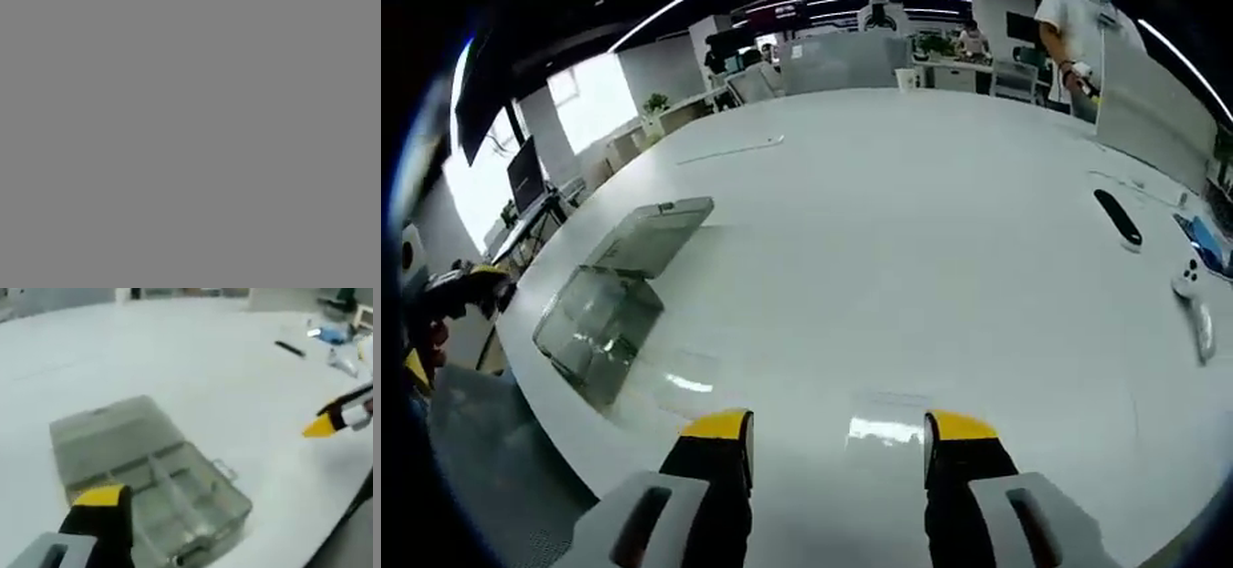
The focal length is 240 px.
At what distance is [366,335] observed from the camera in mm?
832

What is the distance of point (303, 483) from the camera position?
0.968 feet

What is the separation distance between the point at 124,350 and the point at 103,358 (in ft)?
0.218

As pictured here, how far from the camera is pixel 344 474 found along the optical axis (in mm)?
299

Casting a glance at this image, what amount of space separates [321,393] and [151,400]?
0.385 meters

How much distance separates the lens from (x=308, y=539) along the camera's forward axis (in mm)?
230

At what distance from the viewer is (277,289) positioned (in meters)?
1.035

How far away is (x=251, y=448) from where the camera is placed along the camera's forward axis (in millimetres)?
347

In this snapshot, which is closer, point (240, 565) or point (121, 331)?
point (240, 565)

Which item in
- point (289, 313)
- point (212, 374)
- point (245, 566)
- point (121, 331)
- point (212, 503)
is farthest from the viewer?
point (289, 313)

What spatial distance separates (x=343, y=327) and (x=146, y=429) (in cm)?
126.5

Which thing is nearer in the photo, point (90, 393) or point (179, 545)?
point (179, 545)

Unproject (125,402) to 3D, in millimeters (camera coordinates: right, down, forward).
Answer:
(-95, -36, 357)

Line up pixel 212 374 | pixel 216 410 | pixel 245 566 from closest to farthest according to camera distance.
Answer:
pixel 245 566
pixel 216 410
pixel 212 374

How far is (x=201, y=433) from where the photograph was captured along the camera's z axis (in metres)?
0.372

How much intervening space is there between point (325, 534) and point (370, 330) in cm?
113.8

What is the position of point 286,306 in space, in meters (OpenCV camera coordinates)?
(0.563, -0.707, 1.145)

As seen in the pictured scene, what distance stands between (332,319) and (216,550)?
61.41 inches

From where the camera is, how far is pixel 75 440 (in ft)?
0.983

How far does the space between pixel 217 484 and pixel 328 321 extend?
138.0 centimetres

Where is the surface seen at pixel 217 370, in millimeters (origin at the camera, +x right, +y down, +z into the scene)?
(70, -133, 530)

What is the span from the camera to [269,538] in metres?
0.238

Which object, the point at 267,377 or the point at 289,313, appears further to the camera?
the point at 289,313
